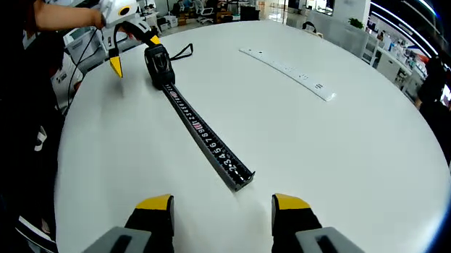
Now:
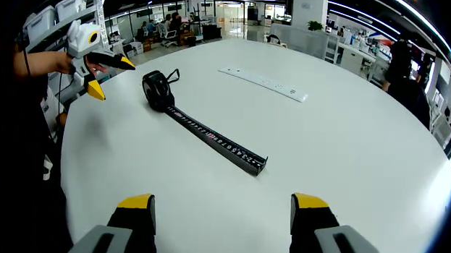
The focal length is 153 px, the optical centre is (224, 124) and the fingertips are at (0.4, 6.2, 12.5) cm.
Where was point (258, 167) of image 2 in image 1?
[239, 182]
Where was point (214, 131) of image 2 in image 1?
[203, 121]
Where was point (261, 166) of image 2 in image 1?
[245, 181]
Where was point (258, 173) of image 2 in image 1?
[238, 188]
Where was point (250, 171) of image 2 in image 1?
[230, 185]
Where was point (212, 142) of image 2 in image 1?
[196, 134]
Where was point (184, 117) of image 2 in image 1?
[179, 98]
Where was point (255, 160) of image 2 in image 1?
[238, 171]
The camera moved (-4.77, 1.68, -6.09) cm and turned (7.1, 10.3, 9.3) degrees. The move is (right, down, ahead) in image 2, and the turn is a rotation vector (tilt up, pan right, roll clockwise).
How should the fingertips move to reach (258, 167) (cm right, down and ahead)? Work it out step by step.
Same point in image 1: (239, 182)
Lens distortion: small
Corrected for the turn = (239, 182) rotated by (-7.1, -10.3, -9.3) degrees = (223, 203)
Parallax in y = 203 - 167 = 36 px
Pixels from centre = 203 - 124 = 79 px
Depth = (focal length · move down - pixels from centre · move ahead) / parallax = (153 · 1.68 - 79 · (-6.09)) / 36 = (257.04 - (-481.11)) / 36 = 738.15 / 36 = 20.5 cm
Right of the camera ≈ 4.8 cm
Down from the camera ≈ 6.1 cm
Offset = (right, down, depth) - fingertips = (4.8, 6.1, 20.5) - (0.4, 6.2, 12.5) = (4.4, -0.1, 8.0) cm
Between the fingers? no
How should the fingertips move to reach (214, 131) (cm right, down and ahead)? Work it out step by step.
Same point in image 1: (203, 121)
Lens distortion: small
Corrected for the turn = (203, 121) rotated by (-7.1, -10.3, -9.3) degrees = (175, 146)
Parallax in x = 175 - 214 = -39 px
Pixels from centre = 175 - 224 = -49 px
Depth = (focal length · move right - pixels from centre · move ahead) / parallax = (153 · (-4.77) - (-49) · (-6.09)) / (-39) = (-729.81 - 298.41) / (-39) = -1028.22 / (-39) = 26.4 cm
Right of the camera ≈ -1.6 cm
Down from the camera ≈ 1.3 cm
Offset = (right, down, depth) - fingertips = (-1.6, 1.3, 26.4) - (0.4, 6.2, 12.5) = (-2.0, -4.9, 13.9) cm
Between the fingers? no
